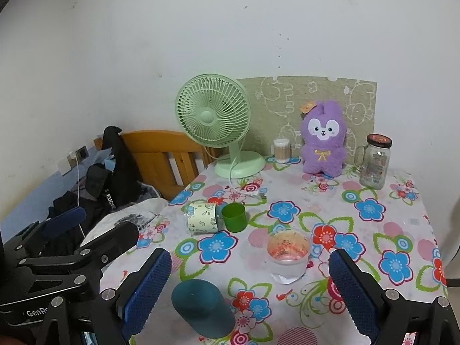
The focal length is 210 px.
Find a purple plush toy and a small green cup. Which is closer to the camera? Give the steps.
Purple plush toy: at (324, 128), depth ≈ 53.6 cm
Small green cup: at (233, 213), depth ≈ 46.2 cm
Compare the depths: 46.2 < 53.6
Closer to the camera: small green cup
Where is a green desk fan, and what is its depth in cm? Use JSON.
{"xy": [213, 110], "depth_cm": 48.2}
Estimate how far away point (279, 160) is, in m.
0.683
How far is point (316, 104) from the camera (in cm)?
55.3
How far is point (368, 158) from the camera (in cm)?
47.3
